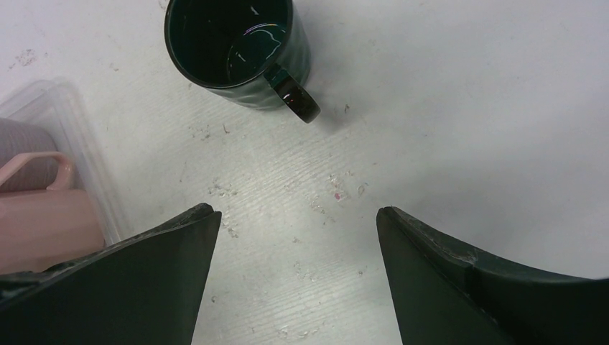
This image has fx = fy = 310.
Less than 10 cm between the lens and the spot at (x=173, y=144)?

no

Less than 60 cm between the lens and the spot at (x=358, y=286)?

yes

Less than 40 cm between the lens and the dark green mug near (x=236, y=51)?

yes

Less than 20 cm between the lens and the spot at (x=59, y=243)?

no

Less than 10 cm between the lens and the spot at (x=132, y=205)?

no

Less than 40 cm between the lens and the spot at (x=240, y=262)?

yes

